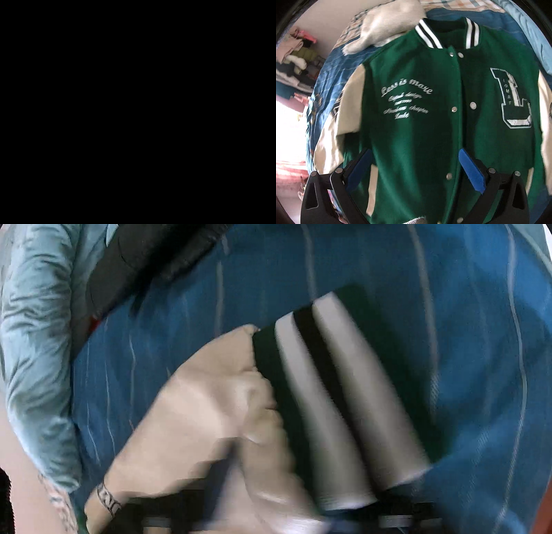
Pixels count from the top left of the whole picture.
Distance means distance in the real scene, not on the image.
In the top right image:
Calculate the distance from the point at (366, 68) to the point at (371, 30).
~16.8 centimetres
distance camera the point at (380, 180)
~19.1 centimetres
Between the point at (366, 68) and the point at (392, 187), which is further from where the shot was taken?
the point at (366, 68)
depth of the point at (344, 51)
~29.9 centimetres
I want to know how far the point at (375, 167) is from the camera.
~20.1 centimetres
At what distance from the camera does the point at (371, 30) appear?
~25.7 centimetres
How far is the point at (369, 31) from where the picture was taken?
~26.0 centimetres
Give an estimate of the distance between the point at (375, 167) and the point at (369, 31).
~42.6 centimetres
